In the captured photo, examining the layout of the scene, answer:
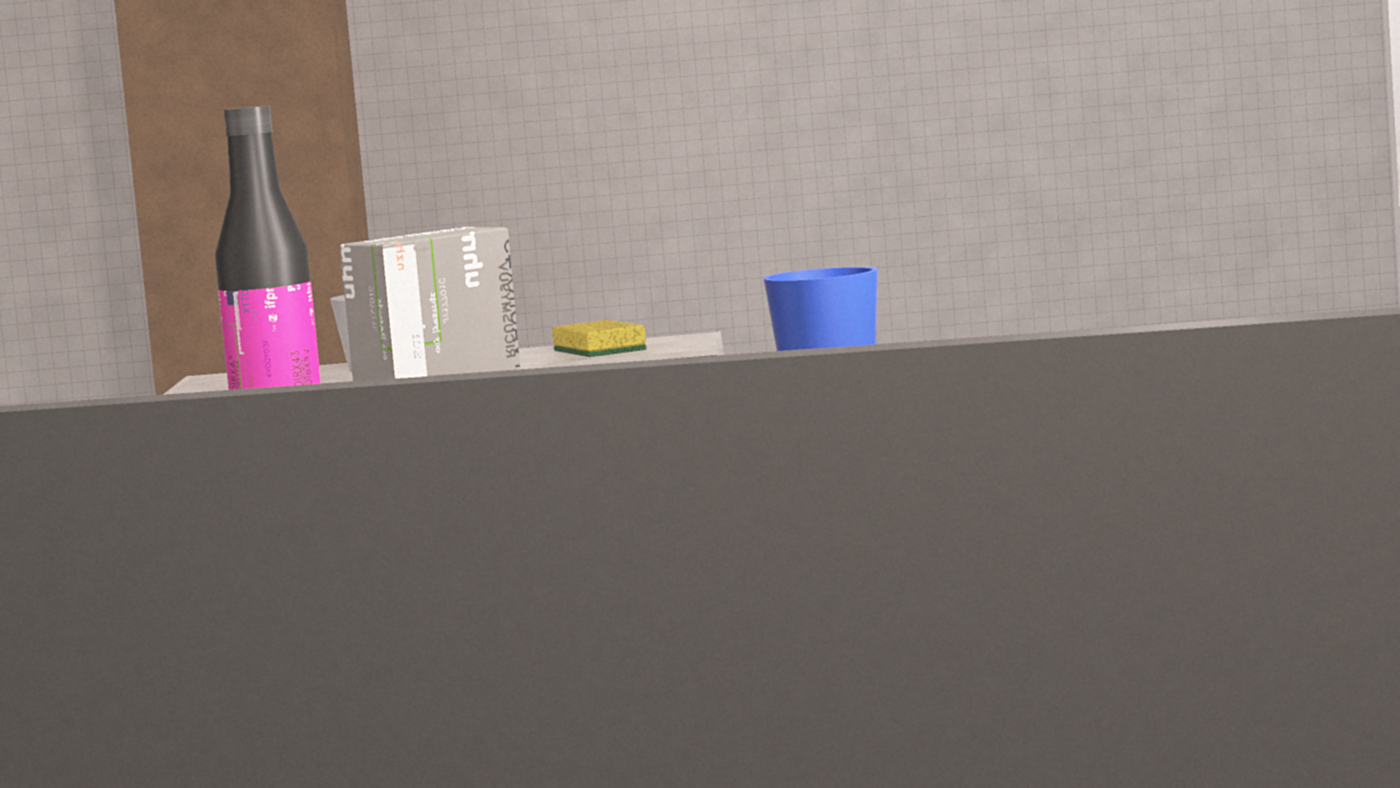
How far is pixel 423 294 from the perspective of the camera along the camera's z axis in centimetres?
157.9

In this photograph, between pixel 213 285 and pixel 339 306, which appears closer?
pixel 339 306

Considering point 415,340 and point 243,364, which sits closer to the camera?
point 415,340

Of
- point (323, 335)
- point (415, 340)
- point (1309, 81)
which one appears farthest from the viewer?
point (1309, 81)

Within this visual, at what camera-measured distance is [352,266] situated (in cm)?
158.4

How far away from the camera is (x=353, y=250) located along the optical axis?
1.581 metres

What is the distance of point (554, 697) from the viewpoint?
3.797 ft

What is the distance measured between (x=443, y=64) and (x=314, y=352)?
2605 millimetres

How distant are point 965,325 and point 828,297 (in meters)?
2.793

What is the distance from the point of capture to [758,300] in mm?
4690

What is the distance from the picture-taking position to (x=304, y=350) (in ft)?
6.790

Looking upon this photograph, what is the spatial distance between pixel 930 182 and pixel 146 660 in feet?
11.691

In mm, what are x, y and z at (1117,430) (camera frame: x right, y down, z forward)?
(147, 13, 1123)

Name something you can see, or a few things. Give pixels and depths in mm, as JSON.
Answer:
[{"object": "bottle", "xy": [262, 267], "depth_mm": 2051}]

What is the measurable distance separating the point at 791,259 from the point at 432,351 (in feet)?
10.222

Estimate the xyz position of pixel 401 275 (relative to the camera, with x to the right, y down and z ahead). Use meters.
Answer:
(-0.147, -0.058, 1.570)

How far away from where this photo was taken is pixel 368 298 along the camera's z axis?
157.7 centimetres

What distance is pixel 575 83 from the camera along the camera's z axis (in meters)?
4.649
